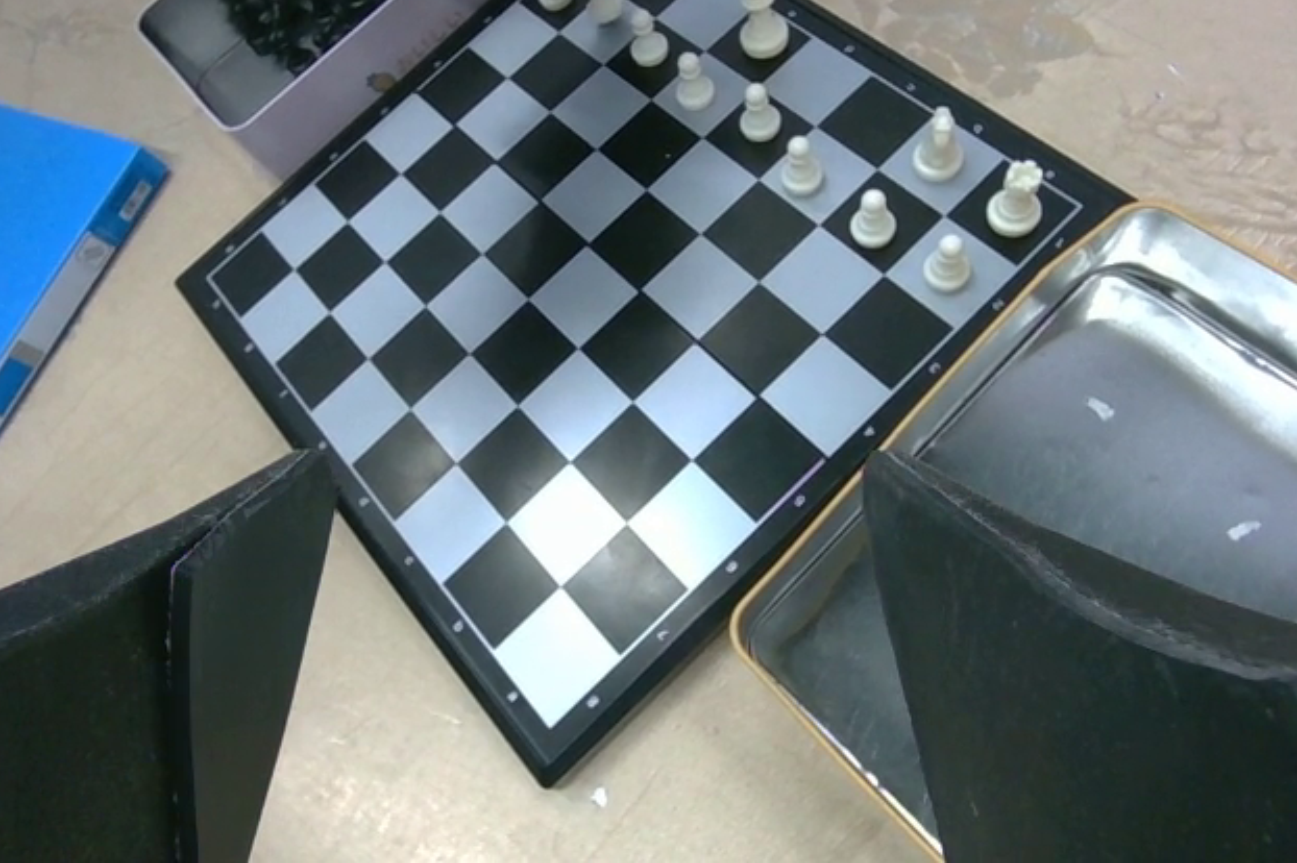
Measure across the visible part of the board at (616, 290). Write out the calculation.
Actual size ≈ 28.0 cm
Opposite edges: (361, 536), (875, 42)
Size in pixels = √((875 − 361)² + (536 − 42)²) = 713 px
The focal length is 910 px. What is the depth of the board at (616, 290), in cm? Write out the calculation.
Depth = focal length × actual size ÷ size in pixels = 910 × 28.0 ÷ 713 = 35.7 cm
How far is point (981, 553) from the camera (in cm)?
10.3
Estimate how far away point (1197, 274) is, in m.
0.285
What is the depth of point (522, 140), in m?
0.390
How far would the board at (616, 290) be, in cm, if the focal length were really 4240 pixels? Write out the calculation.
Depth = focal length × actual size ÷ size in pixels = 4240 × 28.0 ÷ 713 = 166.5 cm
